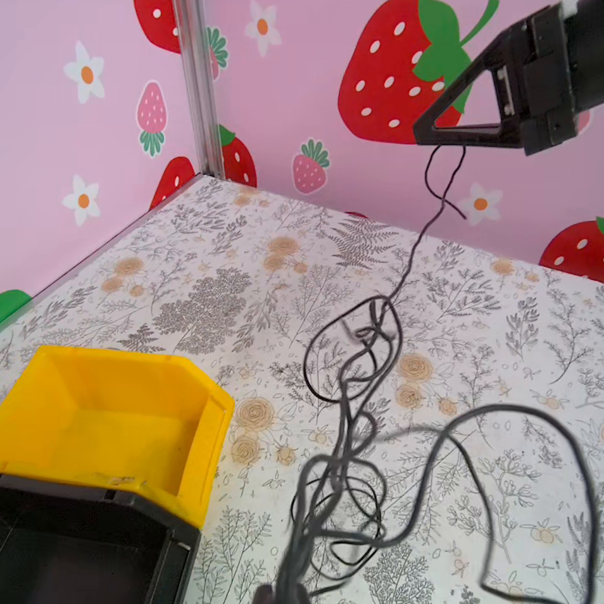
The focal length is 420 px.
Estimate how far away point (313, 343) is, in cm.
49.5
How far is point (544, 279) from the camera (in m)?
0.556
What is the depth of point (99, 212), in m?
0.641
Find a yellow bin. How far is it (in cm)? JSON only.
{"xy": [104, 418], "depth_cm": 43.4}
